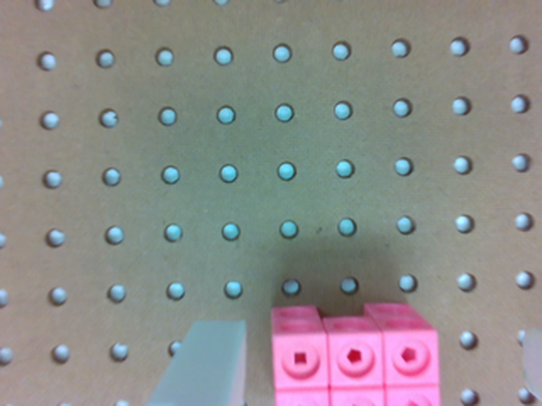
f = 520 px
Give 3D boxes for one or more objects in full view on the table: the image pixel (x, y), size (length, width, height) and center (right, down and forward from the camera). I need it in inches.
- pink plastic block: [354, 342], [0.8, 0.7, 1.8], [1.2, 2.1, 8.0] in
- pink plastic block: [300, 356], [0.8, 0.7, 1.8], [0.4, 2.1, 8.0] in
- pink plastic block: [410, 345], [0.9, 0.9, 1.7], [1.9, 2.0, 8.0] in

